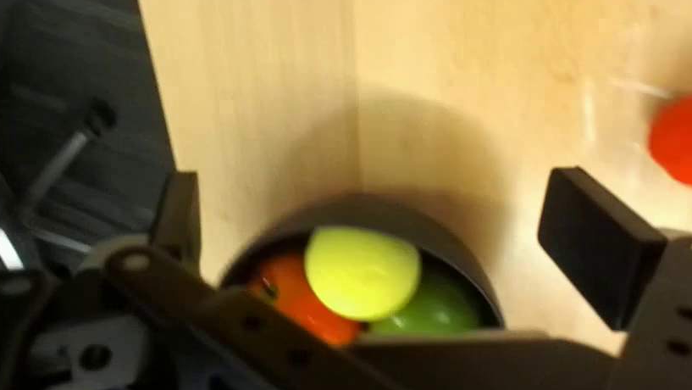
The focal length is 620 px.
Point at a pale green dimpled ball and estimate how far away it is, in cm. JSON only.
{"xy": [362, 264], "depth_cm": 32.1}
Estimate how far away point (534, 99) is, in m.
0.315
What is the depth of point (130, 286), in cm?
10.2
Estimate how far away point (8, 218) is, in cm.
131.6
